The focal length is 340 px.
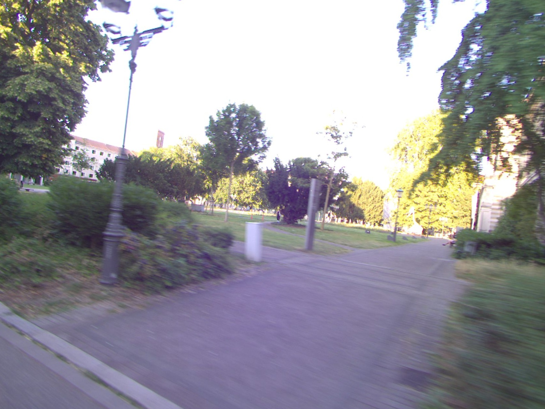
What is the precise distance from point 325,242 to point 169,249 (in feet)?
34.3

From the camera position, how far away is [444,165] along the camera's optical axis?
504 inches

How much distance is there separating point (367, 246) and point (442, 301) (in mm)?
10196

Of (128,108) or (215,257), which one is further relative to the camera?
(215,257)

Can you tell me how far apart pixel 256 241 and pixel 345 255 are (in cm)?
457

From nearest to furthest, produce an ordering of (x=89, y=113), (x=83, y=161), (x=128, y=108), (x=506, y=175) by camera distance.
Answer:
1. (x=128, y=108)
2. (x=506, y=175)
3. (x=89, y=113)
4. (x=83, y=161)

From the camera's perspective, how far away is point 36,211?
6.61 m

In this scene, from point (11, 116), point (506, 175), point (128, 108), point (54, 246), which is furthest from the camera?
point (11, 116)

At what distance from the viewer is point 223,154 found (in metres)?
20.2

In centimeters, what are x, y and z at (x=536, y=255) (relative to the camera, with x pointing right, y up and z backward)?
(989, -182, -1256)

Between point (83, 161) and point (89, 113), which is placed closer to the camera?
point (89, 113)

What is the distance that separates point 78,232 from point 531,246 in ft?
50.9

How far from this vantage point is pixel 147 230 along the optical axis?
20.2 ft

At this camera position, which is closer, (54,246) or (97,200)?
(97,200)

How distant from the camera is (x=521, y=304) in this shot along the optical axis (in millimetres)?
2692

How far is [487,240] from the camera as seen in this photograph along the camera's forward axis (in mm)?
14250

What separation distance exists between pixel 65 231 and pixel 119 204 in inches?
87.1

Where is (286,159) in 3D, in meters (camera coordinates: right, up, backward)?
(1.32, 3.93, -30.75)

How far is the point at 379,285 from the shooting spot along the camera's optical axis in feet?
22.7

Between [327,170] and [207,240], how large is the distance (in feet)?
58.5

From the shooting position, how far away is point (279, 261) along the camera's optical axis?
8412 millimetres

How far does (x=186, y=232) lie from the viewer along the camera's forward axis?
21.4ft

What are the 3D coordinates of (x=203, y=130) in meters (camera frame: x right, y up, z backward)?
(-4.26, 4.39, -20.78)
